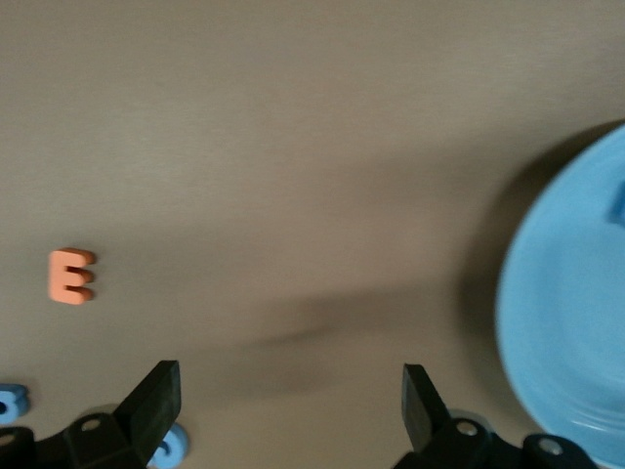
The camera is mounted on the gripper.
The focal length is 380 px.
Give the along-axis distance from the fingertip plane to the blue plate at 561,297. Answer: 4.7cm
I need to line up with the blue plate at 561,297. How far sideways? Answer: right: 14.6cm
Tell me whether the hand should shift up or down, as the wrist camera sees it, to point at the blue plate at 561,297. Answer: up
